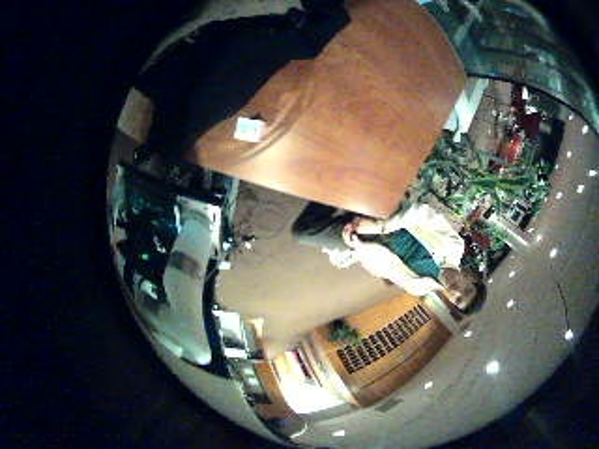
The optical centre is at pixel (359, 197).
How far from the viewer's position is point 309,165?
265 mm

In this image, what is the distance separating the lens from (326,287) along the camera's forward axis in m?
1.996

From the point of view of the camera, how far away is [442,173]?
83.4 centimetres

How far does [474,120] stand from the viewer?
1.941m

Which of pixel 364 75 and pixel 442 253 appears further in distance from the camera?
pixel 442 253

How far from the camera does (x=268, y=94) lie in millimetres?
167

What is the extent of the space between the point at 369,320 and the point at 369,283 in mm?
2174

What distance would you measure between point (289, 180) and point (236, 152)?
112 millimetres

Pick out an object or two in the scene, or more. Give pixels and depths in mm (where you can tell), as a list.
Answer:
- garment (244, 66)
- table (365, 113): 264 mm
- small tag (249, 130): 179 mm

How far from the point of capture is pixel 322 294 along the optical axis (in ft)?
6.802

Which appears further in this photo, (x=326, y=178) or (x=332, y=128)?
(x=326, y=178)

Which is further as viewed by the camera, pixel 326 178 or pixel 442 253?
pixel 442 253

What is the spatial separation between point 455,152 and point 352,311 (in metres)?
4.661

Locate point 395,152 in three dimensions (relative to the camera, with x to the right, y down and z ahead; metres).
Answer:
(0.096, -0.119, 0.353)

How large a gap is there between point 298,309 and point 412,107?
3.105 metres

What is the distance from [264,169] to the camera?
0.736 feet

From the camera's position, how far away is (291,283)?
154.6cm

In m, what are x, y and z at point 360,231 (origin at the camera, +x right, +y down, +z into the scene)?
(0.005, 0.158, 0.655)
